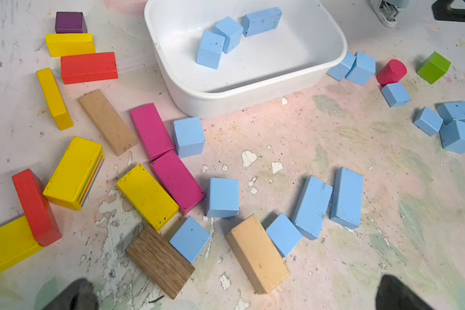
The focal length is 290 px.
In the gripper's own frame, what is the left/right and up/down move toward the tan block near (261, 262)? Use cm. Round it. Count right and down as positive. [3, 14]
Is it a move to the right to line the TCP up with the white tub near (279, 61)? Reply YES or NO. YES.
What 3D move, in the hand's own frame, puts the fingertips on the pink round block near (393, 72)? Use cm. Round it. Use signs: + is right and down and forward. [23, 5, 34]
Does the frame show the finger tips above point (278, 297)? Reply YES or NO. YES.
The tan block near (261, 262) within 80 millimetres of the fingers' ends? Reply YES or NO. NO.
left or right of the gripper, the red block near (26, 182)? left
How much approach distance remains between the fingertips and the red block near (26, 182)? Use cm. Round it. 14
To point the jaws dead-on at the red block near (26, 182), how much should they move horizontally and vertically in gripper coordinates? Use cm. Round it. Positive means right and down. [-18, 7]
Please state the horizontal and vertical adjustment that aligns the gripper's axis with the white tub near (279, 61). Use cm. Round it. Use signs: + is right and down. [7, 4]
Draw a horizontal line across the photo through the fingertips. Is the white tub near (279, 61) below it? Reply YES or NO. NO.
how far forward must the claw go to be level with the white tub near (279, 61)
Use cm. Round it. 35
